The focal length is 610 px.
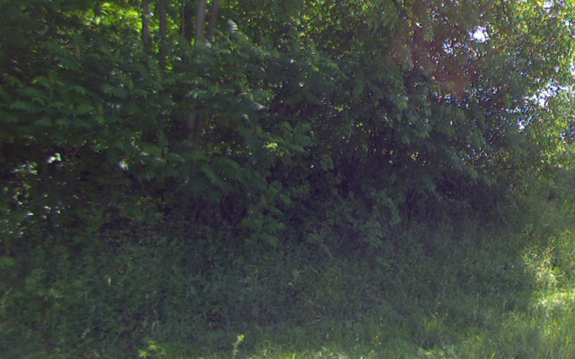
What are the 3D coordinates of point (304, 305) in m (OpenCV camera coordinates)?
(0.22, 1.51, 7.59)

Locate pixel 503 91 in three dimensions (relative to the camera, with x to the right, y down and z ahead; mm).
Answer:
(3632, -1431, 9818)

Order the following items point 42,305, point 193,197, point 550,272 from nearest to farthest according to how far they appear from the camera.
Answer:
1. point 42,305
2. point 193,197
3. point 550,272

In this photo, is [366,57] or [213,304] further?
[366,57]

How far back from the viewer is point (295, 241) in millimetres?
8414

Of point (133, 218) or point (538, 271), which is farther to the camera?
point (538, 271)

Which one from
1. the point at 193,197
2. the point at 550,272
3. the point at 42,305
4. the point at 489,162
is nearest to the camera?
the point at 42,305

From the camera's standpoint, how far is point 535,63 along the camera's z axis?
913 cm

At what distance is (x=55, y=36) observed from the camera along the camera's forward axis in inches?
272

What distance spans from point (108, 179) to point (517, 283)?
235 inches

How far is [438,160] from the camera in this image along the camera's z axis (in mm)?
9220

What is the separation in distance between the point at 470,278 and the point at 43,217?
575 centimetres

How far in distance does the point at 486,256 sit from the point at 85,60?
616 cm

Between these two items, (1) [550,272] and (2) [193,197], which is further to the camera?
(1) [550,272]

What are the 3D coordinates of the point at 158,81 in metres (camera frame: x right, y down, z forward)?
(-1.39, -1.04, 7.11)

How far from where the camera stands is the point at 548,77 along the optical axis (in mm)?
9572

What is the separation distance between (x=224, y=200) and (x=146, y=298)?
246 centimetres

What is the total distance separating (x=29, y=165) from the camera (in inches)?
311

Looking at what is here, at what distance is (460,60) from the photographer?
323 inches

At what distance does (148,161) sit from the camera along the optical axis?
7344mm

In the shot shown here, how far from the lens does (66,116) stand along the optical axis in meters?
6.75

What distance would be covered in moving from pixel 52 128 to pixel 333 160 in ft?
13.0

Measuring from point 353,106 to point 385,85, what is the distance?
521mm
